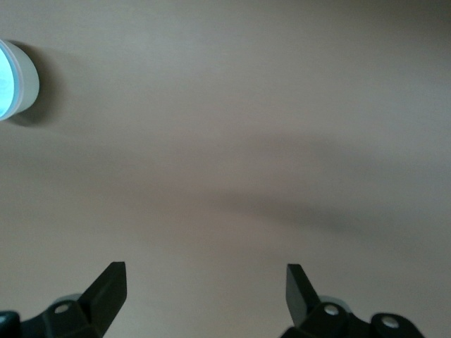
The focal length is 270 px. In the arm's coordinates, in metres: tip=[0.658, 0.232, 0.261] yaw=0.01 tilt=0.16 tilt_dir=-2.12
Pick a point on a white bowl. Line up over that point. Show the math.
White bowl: at (19, 79)
Where the gripper would land: (233, 166)
Error right in the image ≈ -0.276 m
Error up in the image ≈ 0.129 m
Image right, in the arm's axes = (cos(yaw), sin(yaw)) = (cos(0.01), sin(0.01)) = (1.000, 0.010)
Image up, in the arm's axes = (-sin(yaw), cos(yaw)) = (-0.010, 1.000)
Move = error right × image right + error up × image up = -0.276 × (1.000, 0.010) + 0.129 × (-0.010, 1.000) = (-0.277, 0.126) m
Target = tip + move = (0.658, 0.232) + (-0.277, 0.126) = (0.381, 0.358) m
Distance to move = √((-0.277)² + 0.126²) = 0.304 m
Lined up already (within 0.02 m)? 0.304 ≥ 0.02, so no
